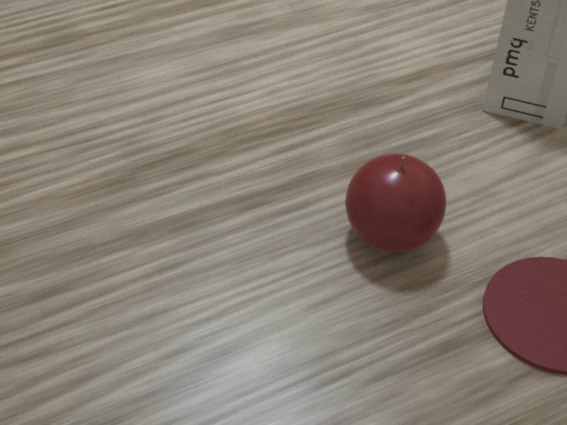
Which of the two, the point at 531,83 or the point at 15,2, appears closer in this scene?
the point at 531,83

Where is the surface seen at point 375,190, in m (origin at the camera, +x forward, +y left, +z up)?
(0.727, -0.063, 0.015)

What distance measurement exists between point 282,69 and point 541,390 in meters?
0.37

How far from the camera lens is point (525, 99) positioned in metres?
0.87

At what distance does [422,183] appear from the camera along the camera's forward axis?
0.73 m

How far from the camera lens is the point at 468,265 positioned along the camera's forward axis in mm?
763

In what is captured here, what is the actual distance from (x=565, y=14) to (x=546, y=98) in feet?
0.26

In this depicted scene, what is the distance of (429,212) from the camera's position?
0.73 meters

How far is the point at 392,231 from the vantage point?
28.68 inches

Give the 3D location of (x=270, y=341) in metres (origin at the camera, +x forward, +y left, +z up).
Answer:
(0.704, 0.009, -0.085)

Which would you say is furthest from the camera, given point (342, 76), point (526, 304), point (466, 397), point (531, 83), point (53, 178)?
point (342, 76)

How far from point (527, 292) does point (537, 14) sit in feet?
0.73

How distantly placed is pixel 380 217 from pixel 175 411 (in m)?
0.19

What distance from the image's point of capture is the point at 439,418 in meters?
0.67

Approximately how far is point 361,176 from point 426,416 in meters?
0.17

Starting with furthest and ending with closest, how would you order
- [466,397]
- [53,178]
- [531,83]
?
1. [531,83]
2. [53,178]
3. [466,397]

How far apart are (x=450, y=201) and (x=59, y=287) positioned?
299 millimetres

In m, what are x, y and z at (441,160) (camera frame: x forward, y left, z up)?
(0.842, -0.126, 0.041)

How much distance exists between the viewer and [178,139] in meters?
0.84

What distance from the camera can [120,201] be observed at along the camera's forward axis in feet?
2.59

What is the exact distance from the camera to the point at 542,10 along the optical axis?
2.655ft

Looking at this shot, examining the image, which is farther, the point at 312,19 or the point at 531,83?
the point at 312,19
